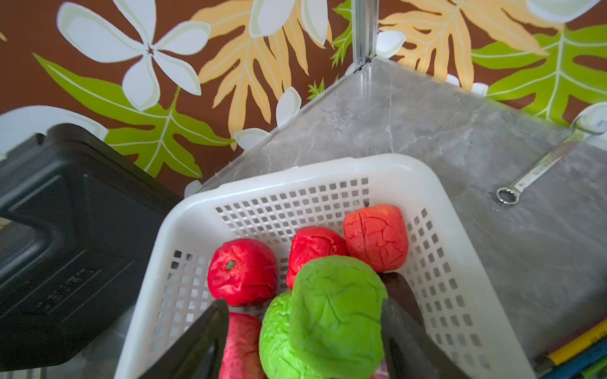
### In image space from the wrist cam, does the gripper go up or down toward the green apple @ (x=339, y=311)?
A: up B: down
B: down

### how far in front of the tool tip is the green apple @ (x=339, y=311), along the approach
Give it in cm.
1.3 cm

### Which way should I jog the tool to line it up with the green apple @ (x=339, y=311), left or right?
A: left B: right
B: right

